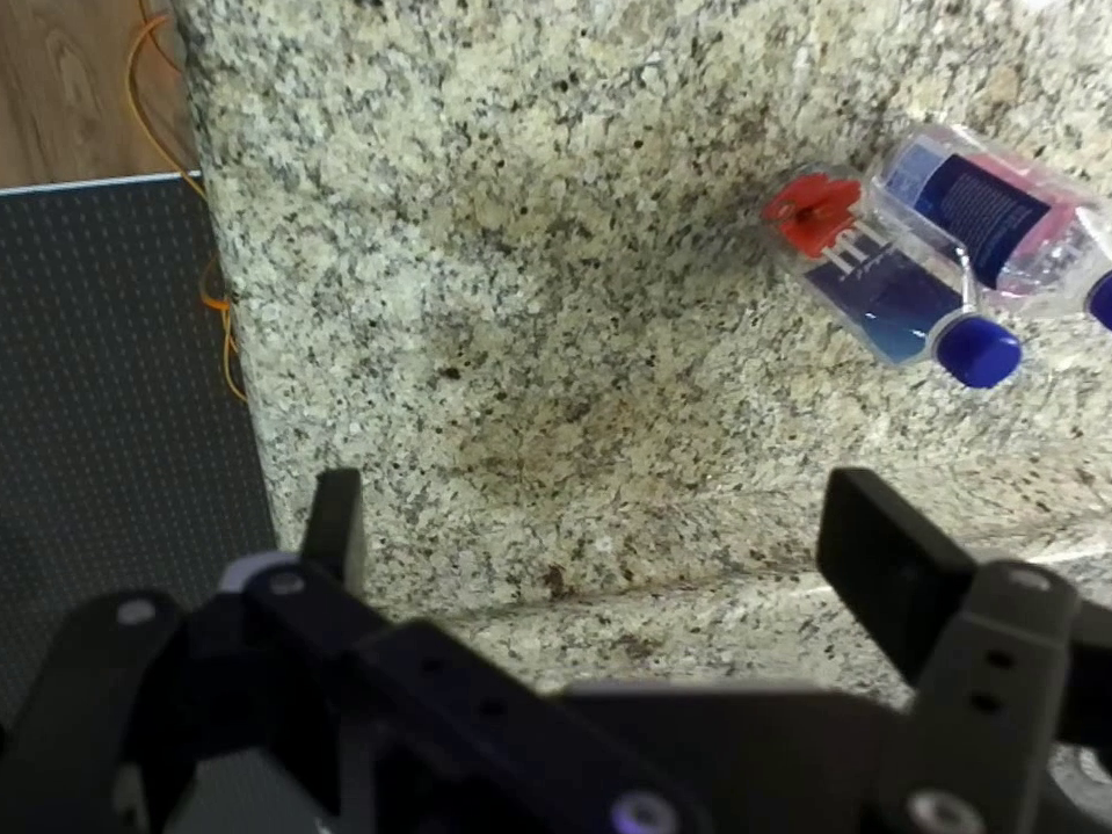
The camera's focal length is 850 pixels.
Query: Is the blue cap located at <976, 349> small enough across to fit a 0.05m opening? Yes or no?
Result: yes
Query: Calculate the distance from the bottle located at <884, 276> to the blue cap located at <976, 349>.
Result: 5.7cm
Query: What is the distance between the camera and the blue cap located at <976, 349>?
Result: 39.5cm
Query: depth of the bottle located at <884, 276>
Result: 42.7cm
